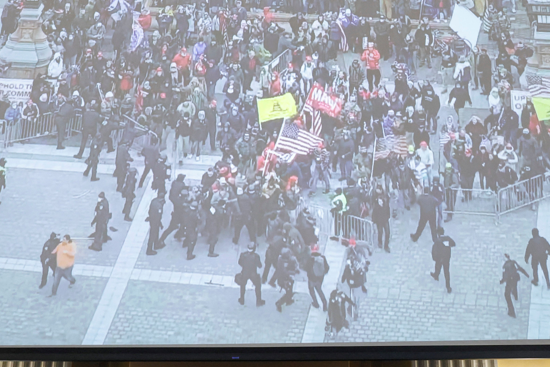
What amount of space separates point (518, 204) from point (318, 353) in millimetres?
1921

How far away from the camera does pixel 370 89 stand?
7.25m

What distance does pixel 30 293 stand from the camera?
261 inches

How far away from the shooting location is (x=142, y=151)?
713 centimetres

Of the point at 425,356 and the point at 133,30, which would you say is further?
the point at 133,30

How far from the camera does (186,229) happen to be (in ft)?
22.3

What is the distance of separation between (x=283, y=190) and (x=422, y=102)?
4.53 feet

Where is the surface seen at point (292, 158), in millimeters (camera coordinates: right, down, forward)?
(142, -201, 7003)

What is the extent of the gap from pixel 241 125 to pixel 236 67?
56 centimetres

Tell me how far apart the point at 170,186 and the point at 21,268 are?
1.32 metres

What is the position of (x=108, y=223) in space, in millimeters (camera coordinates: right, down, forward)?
(-1313, 312, 6871)

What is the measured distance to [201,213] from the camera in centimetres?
684

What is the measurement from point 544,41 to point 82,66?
391cm

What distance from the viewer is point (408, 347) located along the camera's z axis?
6.29 m

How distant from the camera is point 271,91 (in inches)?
287

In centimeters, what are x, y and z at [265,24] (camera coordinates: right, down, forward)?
(-8, -136, 756)

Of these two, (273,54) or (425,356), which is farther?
(273,54)

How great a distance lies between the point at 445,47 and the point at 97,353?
12.4 ft

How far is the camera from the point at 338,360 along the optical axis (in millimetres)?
6366

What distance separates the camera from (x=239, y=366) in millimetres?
6679
